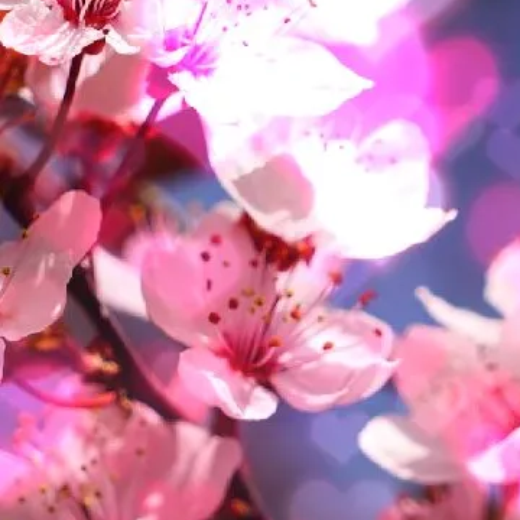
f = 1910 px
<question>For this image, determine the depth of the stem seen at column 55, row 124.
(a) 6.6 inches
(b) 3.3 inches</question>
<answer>(a)</answer>
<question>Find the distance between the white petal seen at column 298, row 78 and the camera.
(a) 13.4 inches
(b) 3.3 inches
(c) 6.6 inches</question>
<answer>(c)</answer>
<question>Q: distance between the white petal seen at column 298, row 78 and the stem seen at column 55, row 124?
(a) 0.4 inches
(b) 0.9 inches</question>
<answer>(b)</answer>
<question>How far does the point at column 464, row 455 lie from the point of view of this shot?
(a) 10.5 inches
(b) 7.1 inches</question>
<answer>(b)</answer>
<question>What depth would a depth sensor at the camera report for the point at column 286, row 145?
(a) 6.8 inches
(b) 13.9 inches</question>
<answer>(a)</answer>
